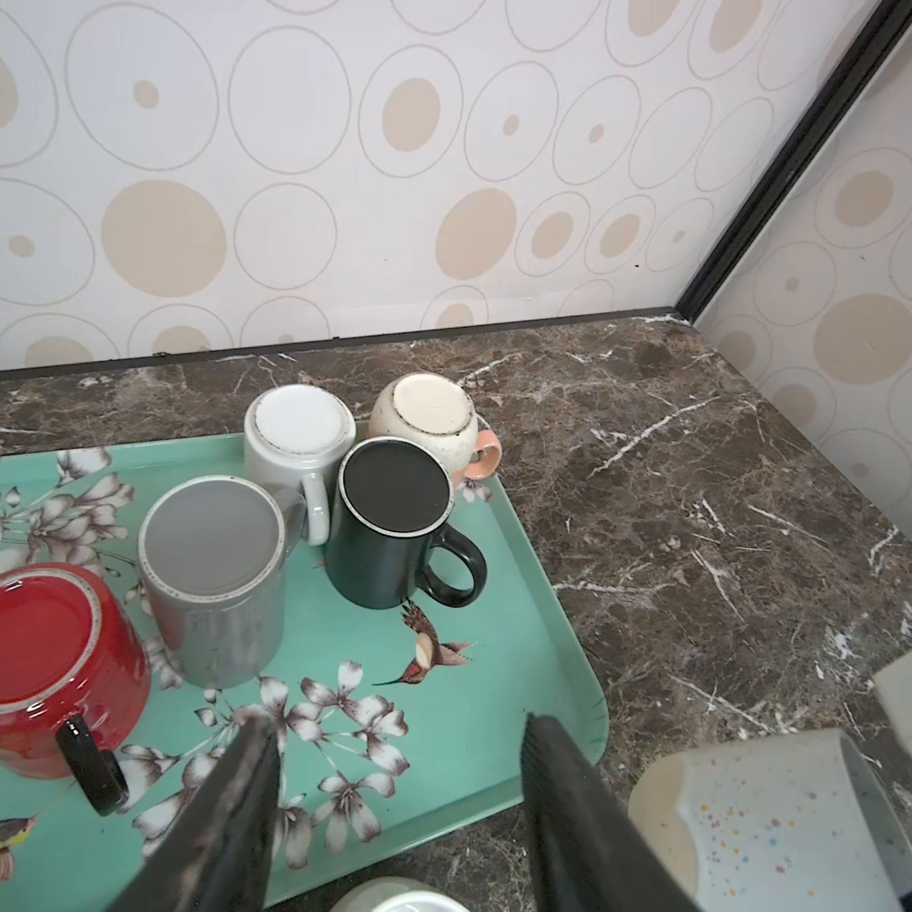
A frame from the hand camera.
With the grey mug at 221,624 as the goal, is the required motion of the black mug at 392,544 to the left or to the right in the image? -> left
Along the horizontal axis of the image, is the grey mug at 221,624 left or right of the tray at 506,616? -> left
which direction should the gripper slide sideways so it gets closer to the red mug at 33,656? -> left
